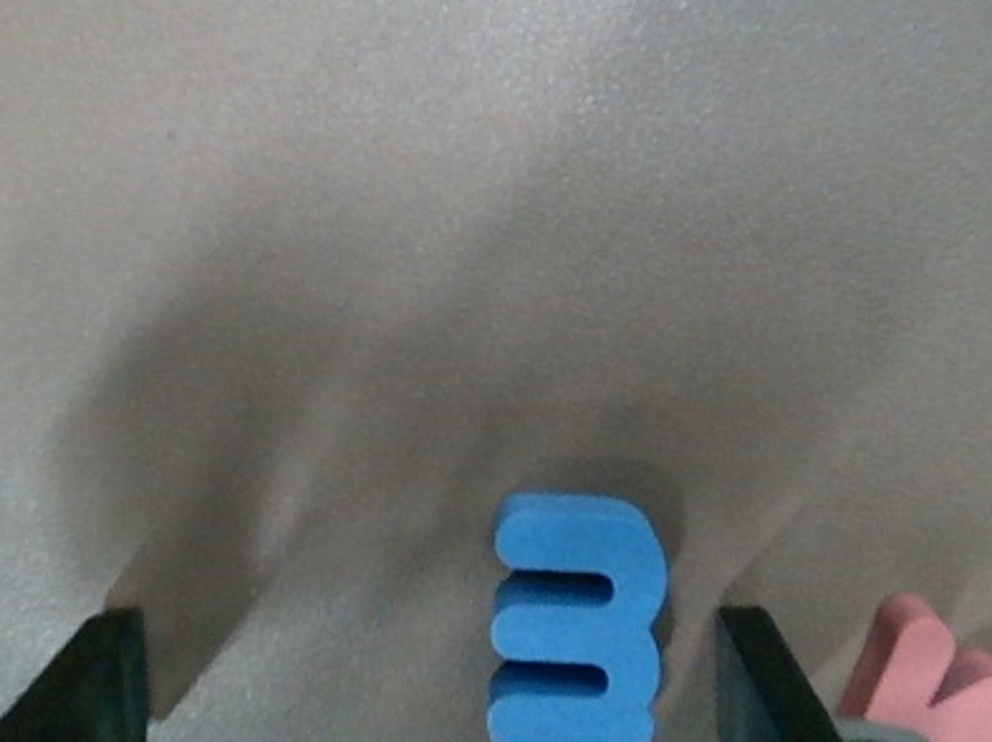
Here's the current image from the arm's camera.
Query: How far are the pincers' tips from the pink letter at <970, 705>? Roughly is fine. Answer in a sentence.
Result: The pink letter at <970, 705> sits 8 centimetres from the gripper's fingertips.
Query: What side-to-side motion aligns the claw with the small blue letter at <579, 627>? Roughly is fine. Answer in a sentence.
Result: The horizontal offset in the image from the tool tip to the small blue letter at <579, 627> is 2 centimetres to the right.
